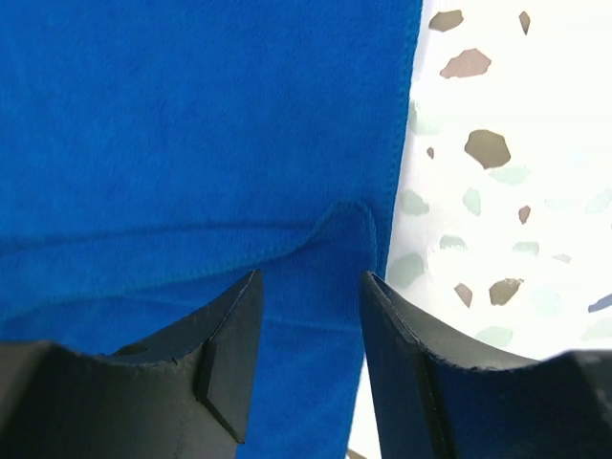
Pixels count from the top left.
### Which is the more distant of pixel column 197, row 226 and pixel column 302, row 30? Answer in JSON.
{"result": "pixel column 197, row 226"}

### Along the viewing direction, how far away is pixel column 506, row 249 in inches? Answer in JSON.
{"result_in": 7.2}

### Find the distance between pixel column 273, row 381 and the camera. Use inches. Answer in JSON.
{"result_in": 8.8}

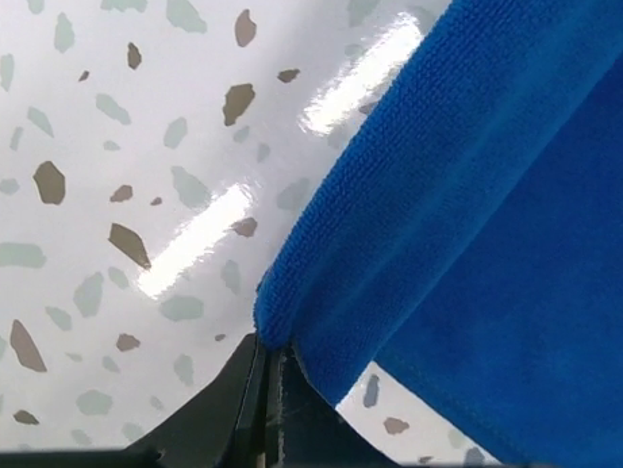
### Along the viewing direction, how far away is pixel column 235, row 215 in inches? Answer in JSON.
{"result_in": 9.0}

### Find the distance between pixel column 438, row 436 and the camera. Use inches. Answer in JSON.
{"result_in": 9.4}

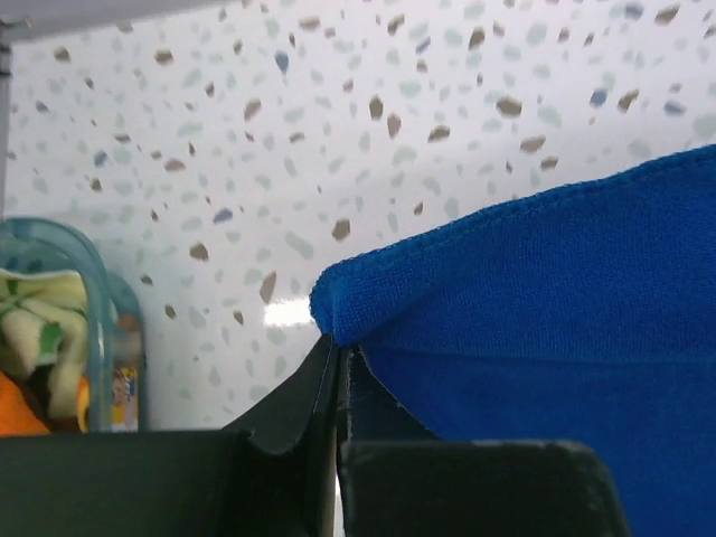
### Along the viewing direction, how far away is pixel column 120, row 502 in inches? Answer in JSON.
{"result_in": 1.2}

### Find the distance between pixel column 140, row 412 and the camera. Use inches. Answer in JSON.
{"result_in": 14.3}

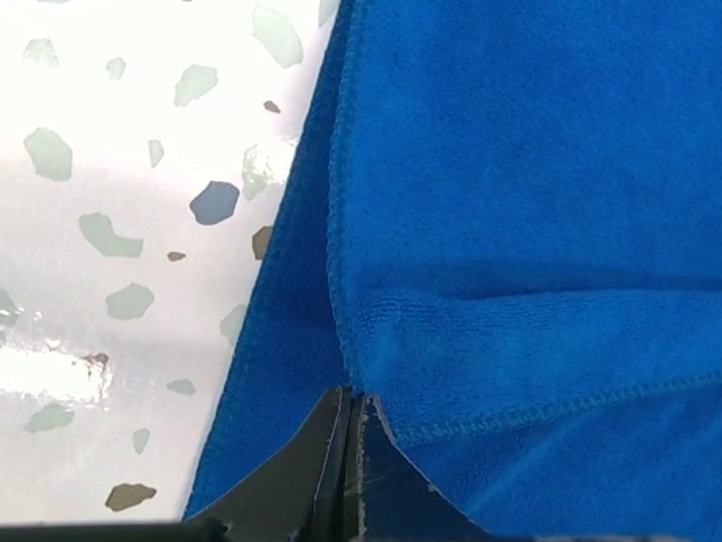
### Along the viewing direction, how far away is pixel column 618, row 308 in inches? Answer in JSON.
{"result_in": 8.3}

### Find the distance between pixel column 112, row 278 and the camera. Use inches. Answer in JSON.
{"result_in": 7.5}

